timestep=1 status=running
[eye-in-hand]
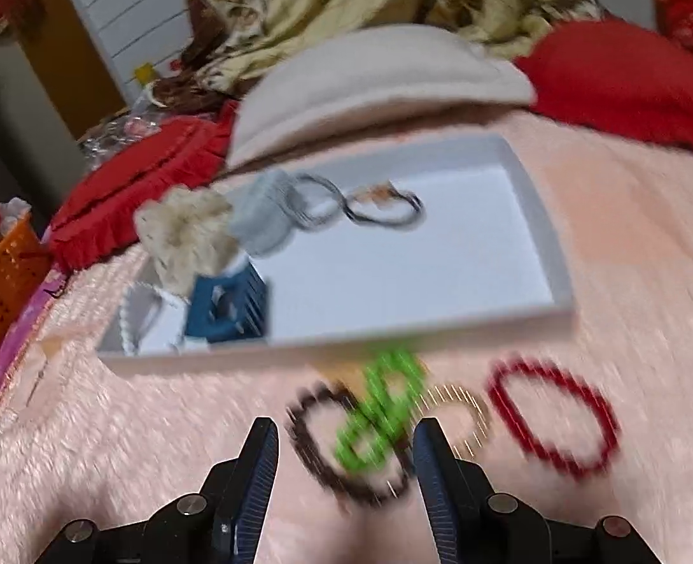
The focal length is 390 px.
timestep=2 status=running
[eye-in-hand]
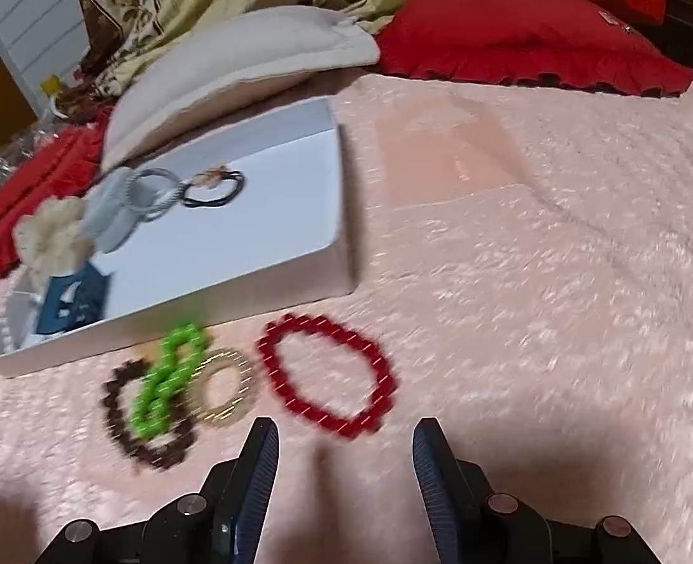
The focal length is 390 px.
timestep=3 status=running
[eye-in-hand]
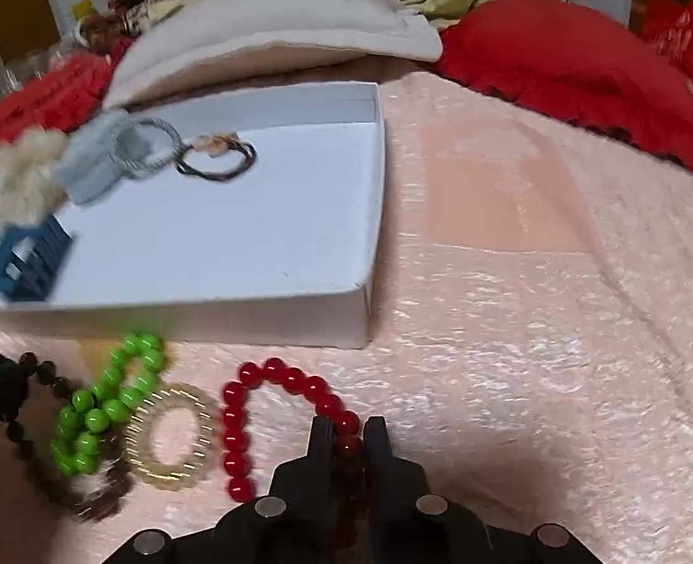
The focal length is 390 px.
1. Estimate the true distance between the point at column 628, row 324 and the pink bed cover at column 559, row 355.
Around 1.8 inches
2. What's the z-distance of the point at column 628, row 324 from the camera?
Around 5.7 inches
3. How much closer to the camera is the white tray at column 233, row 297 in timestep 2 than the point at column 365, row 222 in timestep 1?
4.8 inches
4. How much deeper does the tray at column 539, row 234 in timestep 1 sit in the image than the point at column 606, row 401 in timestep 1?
Around 3.3 inches
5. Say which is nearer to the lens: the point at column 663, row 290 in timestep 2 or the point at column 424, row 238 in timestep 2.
The point at column 663, row 290 in timestep 2
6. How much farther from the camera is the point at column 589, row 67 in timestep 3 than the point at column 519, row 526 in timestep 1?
8.3 inches
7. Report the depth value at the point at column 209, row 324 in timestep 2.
Around 8.3 inches
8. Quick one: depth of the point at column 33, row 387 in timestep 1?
Around 12.8 inches
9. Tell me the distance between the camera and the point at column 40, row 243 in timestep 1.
Around 22.3 inches
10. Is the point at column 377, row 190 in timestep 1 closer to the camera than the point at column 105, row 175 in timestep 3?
No
